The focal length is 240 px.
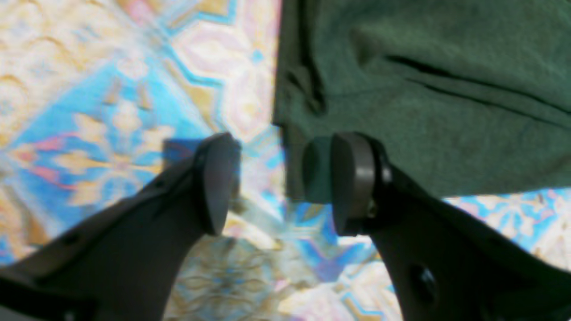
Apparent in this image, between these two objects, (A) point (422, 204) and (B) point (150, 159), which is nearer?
(A) point (422, 204)

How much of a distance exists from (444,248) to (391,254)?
0.083 feet

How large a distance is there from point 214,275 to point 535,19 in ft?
0.827

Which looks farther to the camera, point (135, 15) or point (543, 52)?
point (543, 52)

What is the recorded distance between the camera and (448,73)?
5.77 inches

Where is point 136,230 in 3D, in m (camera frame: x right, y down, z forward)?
(-0.040, 0.018, 0.063)

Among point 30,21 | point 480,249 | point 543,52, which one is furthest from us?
point 543,52

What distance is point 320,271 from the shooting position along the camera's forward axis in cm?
15.2

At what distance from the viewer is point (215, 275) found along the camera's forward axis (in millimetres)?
143

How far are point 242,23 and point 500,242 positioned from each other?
0.141 meters

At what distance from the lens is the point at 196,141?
134 mm

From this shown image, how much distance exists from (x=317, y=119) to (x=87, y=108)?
0.401 feet

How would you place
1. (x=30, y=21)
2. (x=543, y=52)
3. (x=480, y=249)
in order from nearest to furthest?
(x=480, y=249) → (x=30, y=21) → (x=543, y=52)

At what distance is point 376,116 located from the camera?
146 mm

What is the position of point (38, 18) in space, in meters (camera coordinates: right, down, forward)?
(-0.124, -0.071, 0.116)

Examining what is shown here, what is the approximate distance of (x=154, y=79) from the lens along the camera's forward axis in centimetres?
12.7

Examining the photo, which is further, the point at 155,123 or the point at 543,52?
the point at 543,52

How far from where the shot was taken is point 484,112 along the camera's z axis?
0.155 m

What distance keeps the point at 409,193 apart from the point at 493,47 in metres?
0.141

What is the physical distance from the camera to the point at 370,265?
6.19 inches

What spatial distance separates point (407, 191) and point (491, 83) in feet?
0.424

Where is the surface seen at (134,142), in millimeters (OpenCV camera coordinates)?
(-84, -11, 129)

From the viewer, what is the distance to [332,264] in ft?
0.501
